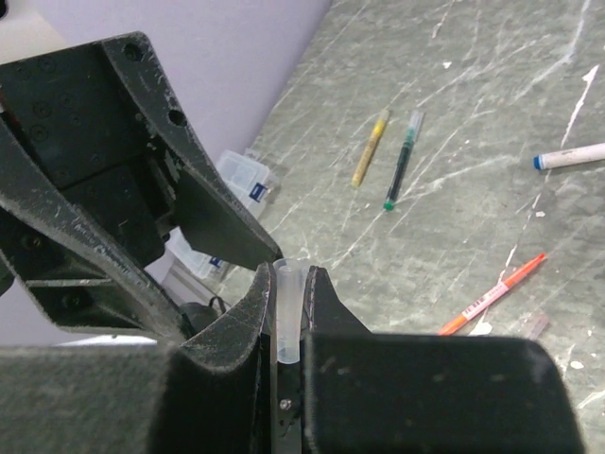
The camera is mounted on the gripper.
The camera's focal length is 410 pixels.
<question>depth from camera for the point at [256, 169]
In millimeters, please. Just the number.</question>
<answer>644</answer>
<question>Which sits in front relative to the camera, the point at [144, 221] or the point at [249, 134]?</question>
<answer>point at [144, 221]</answer>
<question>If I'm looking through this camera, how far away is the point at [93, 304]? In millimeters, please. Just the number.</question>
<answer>175</answer>
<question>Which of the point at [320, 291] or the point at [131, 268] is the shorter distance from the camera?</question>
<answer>point at [320, 291]</answer>
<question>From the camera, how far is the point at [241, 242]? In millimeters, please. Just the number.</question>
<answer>171</answer>
